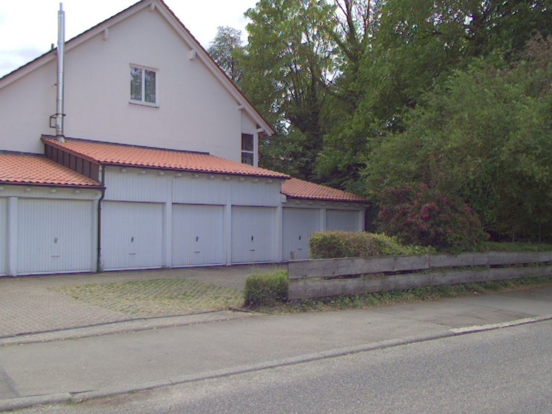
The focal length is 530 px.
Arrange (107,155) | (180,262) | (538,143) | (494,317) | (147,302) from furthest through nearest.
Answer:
1. (180,262)
2. (107,155)
3. (538,143)
4. (147,302)
5. (494,317)

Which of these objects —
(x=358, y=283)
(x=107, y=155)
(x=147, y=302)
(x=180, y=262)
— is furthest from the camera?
(x=180, y=262)

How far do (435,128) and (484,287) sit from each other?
3474 millimetres

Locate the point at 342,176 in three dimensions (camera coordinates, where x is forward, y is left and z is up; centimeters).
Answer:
(2873, -343, 155)

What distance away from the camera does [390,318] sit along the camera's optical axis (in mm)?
8086

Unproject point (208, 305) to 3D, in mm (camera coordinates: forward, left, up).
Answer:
(8953, 1181, -1625)

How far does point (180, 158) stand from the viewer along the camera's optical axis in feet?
59.8

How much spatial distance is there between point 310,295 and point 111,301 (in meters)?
3.53

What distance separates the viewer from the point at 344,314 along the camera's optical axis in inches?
323

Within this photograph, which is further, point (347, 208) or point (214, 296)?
point (347, 208)

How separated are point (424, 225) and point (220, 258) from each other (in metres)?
8.52

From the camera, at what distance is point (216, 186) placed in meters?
18.5

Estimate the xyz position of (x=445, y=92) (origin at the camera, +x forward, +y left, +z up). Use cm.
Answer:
(1403, -423, 278)

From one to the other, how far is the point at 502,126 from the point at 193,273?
8173 mm

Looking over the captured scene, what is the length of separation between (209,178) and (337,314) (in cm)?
1093

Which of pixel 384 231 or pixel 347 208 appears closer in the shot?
pixel 384 231

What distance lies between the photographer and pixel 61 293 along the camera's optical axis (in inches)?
398

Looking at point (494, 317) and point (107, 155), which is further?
point (107, 155)

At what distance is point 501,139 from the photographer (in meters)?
11.5

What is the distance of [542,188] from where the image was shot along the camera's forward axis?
13929mm

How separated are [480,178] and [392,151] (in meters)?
2.06

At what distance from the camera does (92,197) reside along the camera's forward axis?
15.3 metres

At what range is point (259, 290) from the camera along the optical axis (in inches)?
351
